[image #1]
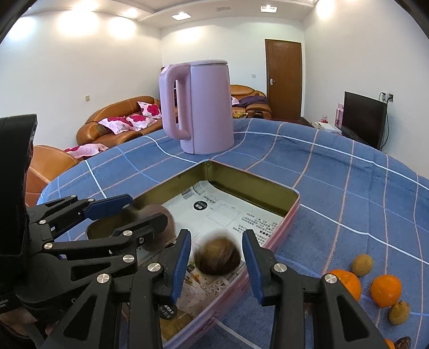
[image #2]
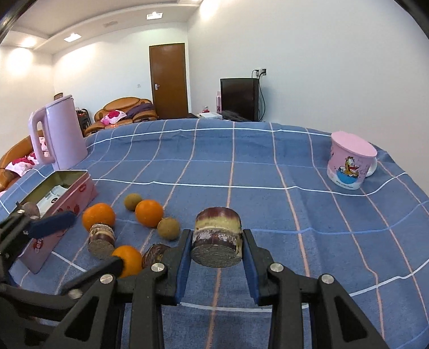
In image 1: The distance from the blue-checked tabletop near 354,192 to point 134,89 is 375.0cm.
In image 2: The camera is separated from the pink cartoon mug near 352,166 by 23.3cm.
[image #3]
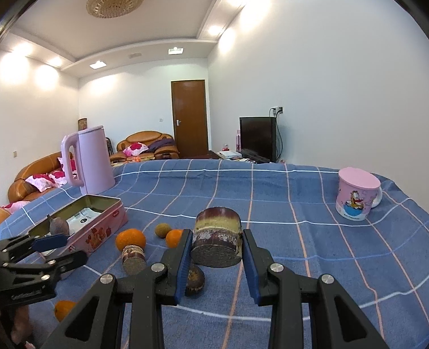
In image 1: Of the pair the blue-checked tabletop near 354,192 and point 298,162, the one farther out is point 298,162.
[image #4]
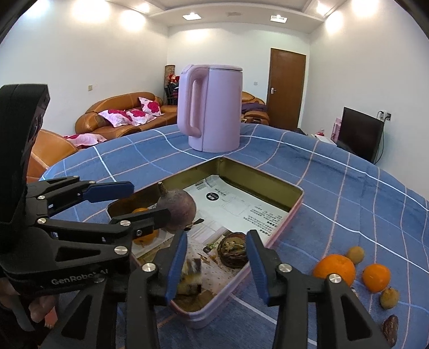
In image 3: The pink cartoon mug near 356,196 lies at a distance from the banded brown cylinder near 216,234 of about 30.7cm.
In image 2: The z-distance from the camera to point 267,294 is 5.8cm.
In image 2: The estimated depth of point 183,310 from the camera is 11.3cm.
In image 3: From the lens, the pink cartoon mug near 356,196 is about 24.6cm away.
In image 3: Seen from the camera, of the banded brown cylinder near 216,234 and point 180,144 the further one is point 180,144.
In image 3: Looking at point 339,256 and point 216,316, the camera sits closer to point 216,316.
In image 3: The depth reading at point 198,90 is 414.8cm.
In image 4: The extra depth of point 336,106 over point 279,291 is 192.3cm.
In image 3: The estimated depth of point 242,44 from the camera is 201.4cm.
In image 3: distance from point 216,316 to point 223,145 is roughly 351.7cm
